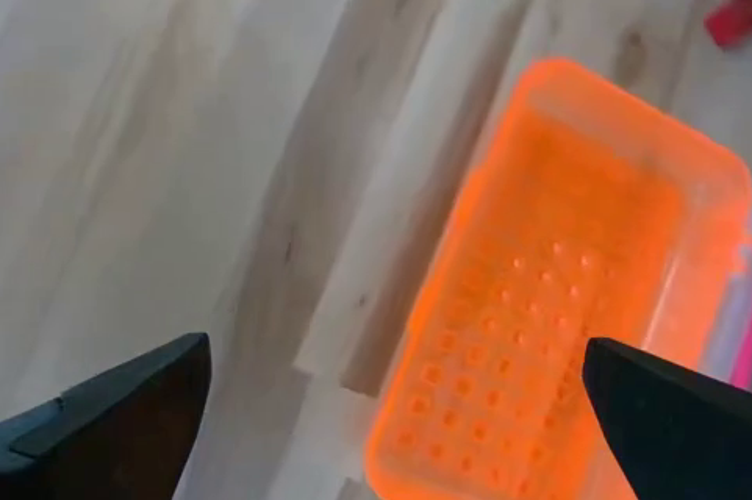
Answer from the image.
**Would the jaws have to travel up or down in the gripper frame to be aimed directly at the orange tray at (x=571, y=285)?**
down

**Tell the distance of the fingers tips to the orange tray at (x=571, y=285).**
18.2cm

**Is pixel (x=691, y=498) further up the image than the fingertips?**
no

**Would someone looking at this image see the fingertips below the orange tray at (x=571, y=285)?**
yes

